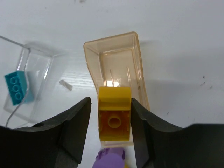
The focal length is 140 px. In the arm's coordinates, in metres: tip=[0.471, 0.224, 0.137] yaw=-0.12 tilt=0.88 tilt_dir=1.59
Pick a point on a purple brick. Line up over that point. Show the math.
Purple brick: pixel (109, 157)
Going straight down, the gripper lands at: (109, 100)
Gap right in the picture ~ -0.020 m
Gap up in the picture ~ -0.111 m
Picture right, in the arm's axes = (cos(yaw), sin(yaw)) = (cos(-0.12), sin(-0.12)) = (0.993, -0.120)
Picture up, in the arm's axes = (-sin(yaw), cos(yaw)) = (0.120, 0.993)
Move = gap right * picture right + gap up * picture up = -0.020 * (0.993, -0.120) + (-0.111) * (0.120, 0.993) = (-0.033, -0.108) m
Goal = tip + move = (0.471, 0.224) + (-0.033, -0.108) = (0.438, 0.116) m
Length of the move = sqrt((-0.033)**2 + (-0.108)**2) = 0.113 m
Lined up already (within 0.02 m)? 0.113 >= 0.02, so no
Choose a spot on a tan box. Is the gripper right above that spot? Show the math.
Tan box: pixel (119, 59)
Going straight down, the gripper lands at: (109, 100)
Gap right in the picture ~ -0.007 m (measured parallel to the ground, though from here the point appears right of the landing spot)
Gap up in the picture ~ 0.063 m
Picture right, in the arm's axes = (cos(yaw), sin(yaw)) = (cos(-0.12), sin(-0.12)) = (0.993, -0.120)
Picture up, in the arm's axes = (-sin(yaw), cos(yaw)) = (0.120, 0.993)
Move = gap right * picture right + gap up * picture up = -0.007 * (0.993, -0.120) + 0.063 * (0.120, 0.993) = (0.001, 0.063) m
Goal = tip + move = (0.471, 0.224) + (0.001, 0.063) = (0.472, 0.287) m
Length of the move = sqrt(0.001**2 + 0.063**2) = 0.063 m
Lined up (within 0.02 m)? 0.063 >= 0.02, so no
